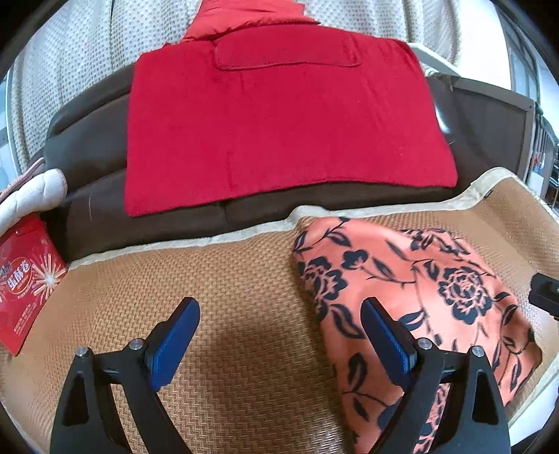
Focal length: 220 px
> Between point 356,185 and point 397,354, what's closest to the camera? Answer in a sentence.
Between point 356,185 and point 397,354, the one that comes first in depth is point 397,354.
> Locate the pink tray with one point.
This photo doesn't show any pink tray.
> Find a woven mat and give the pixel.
226,279
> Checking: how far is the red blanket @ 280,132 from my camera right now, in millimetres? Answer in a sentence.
From the lens, the red blanket @ 280,132 is about 401 mm away.
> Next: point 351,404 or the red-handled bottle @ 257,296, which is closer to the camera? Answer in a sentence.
No red-handled bottle in view, so I can't say.
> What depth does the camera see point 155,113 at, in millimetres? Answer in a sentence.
From the viewpoint of this photo, point 155,113 is 370 mm away.
